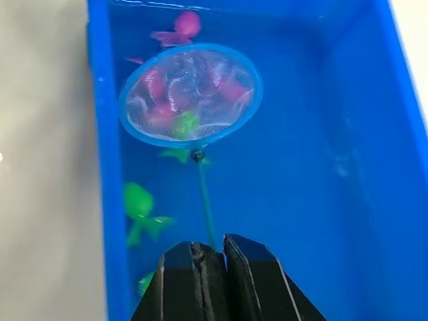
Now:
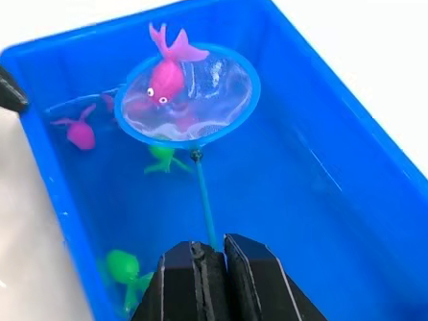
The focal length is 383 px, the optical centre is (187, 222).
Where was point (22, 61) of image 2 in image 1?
out of view
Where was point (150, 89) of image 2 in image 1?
moved
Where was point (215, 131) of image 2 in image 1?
moved
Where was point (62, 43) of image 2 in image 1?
out of view
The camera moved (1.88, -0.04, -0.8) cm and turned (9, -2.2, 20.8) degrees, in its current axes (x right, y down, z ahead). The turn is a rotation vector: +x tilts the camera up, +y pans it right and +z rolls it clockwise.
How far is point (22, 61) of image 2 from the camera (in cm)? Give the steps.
Match in image 1: out of view, so can't triangulate
Depth by eye ≈ 26.2 cm
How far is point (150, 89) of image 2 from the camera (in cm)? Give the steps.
Match in image 1: it moved, so can't triangulate
Depth by eye ≈ 19.6 cm
